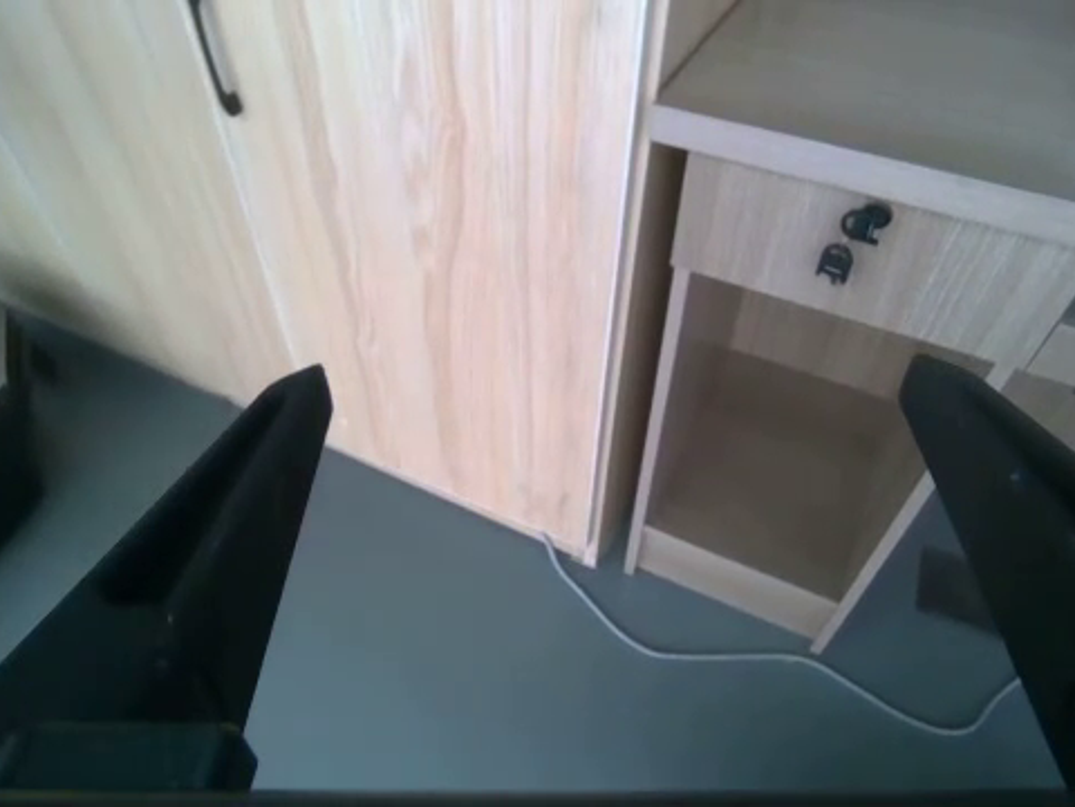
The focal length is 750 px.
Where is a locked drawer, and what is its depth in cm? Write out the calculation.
Pixel: (959, 283)
Endpoints: (682, 214), (1059, 311)
Apparent size = sqrt((1059 - 682)^2 + (311 - 214)^2) = 389 px
Physical size: about 28.2 cm
Depth = focal length * physical size / apparent size = 750 * 28.2 / 389 = 54.4 cm
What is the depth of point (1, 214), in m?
1.057
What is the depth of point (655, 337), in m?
0.794
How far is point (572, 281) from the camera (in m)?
0.684
